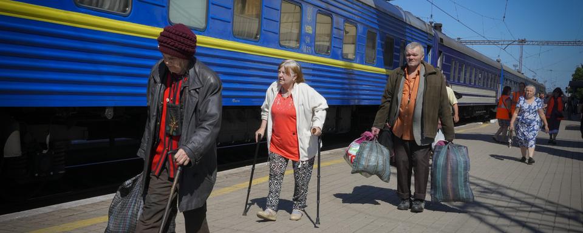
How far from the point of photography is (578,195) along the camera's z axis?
7305 mm

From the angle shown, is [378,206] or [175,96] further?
[378,206]

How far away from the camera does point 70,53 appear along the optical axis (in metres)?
5.46

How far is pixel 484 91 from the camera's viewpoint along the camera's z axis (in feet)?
85.9

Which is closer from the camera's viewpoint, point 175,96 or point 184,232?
point 175,96

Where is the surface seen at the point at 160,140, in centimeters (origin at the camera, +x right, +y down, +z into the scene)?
(-81, 15, 340)

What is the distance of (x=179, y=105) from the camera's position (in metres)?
3.35

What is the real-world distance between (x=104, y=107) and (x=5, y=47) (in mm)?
1639

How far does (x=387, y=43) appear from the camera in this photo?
43.0 feet

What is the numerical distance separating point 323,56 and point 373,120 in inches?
177

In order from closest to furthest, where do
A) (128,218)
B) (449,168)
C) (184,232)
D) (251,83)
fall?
(128,218) < (184,232) < (449,168) < (251,83)

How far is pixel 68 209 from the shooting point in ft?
17.3

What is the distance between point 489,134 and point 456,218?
509 inches

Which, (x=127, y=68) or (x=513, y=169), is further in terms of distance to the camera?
(x=513, y=169)

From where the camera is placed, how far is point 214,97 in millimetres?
3357

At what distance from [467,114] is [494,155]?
41.4 feet

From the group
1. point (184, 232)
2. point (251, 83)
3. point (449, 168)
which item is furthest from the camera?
point (251, 83)

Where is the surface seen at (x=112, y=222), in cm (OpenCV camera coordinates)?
(-105, 63, 324)

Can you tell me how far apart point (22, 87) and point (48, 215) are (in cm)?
120

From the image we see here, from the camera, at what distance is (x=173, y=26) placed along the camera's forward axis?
329 cm

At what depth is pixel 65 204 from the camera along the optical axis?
212 inches

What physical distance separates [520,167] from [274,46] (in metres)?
4.91

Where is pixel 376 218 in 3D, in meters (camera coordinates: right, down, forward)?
(0.85, 1.02, 5.52)
